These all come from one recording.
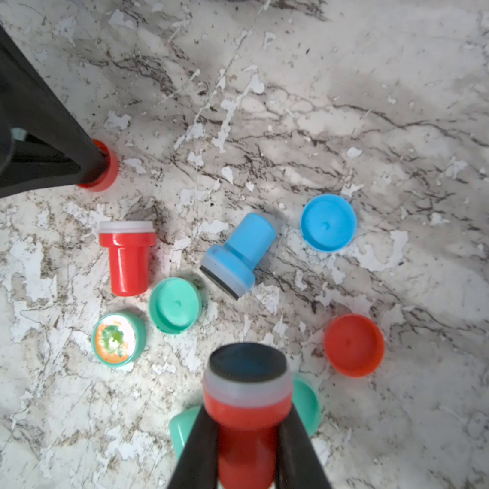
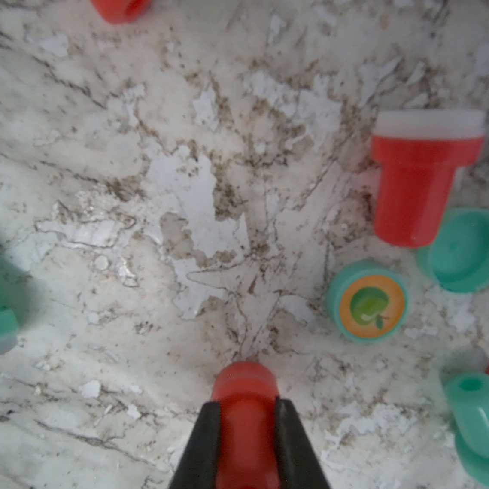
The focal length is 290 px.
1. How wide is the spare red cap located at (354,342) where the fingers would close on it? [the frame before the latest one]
roughly 3 cm
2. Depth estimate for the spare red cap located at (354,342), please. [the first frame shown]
roughly 14 cm
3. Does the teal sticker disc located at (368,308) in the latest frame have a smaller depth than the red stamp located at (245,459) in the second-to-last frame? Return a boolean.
false
